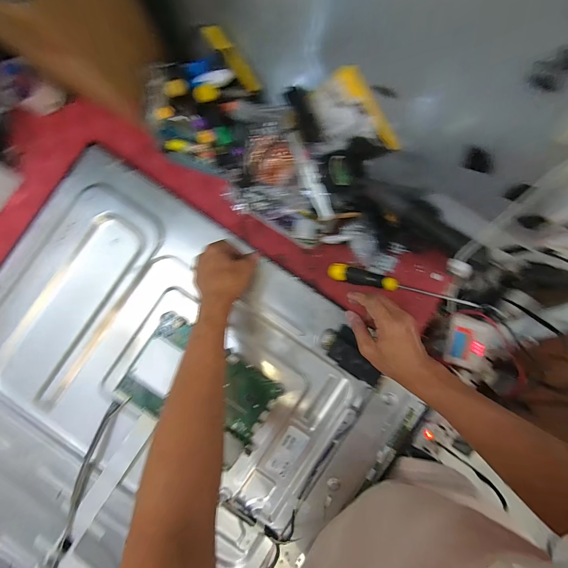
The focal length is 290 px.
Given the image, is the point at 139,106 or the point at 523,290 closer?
the point at 139,106

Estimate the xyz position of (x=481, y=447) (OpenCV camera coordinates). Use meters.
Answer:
(0.221, 0.183, 0.321)

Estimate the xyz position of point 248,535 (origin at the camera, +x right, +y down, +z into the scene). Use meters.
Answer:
(-0.055, 0.391, 0.446)

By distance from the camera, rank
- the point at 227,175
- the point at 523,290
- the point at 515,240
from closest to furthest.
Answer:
1. the point at 515,240
2. the point at 227,175
3. the point at 523,290

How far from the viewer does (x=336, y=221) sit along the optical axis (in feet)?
1.459

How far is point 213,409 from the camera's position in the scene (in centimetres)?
30.7

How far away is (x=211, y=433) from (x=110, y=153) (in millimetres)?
471

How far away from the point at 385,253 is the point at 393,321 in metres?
0.157

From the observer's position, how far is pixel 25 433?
45.0cm

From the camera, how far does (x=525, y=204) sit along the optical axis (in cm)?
29.4

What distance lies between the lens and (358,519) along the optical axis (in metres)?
0.344

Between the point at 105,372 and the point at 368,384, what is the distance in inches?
16.47

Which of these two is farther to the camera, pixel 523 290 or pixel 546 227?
pixel 523 290

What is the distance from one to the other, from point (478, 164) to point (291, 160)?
0.719ft

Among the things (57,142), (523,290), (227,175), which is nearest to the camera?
(227,175)

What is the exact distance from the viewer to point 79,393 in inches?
18.10

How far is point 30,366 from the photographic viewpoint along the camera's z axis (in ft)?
1.511

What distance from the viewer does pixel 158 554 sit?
22.7 cm

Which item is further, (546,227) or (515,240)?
(515,240)

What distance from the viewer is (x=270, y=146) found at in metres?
0.380

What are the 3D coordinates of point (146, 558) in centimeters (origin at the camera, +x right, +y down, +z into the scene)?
(-10.9, 21.6, 22.6)

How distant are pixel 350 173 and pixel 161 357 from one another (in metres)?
0.434

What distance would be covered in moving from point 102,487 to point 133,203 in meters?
0.450
